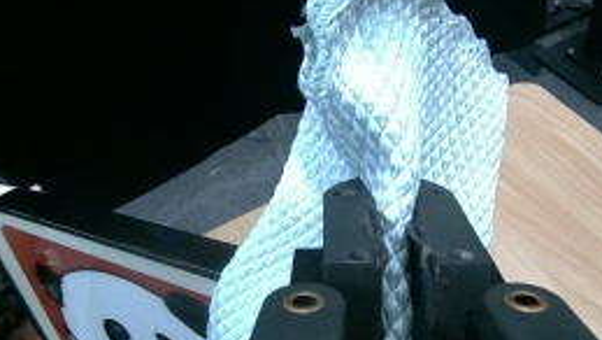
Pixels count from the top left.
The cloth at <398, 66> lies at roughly 98 millimeters from the camera.
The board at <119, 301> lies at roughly 175 millimeters from the camera.
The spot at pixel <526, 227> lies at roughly 437 millimeters from the camera.
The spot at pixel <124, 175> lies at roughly 1296 millimeters from the camera.
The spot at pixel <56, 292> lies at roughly 196 millimeters from the camera.
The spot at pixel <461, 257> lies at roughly 74 millimeters from the camera.
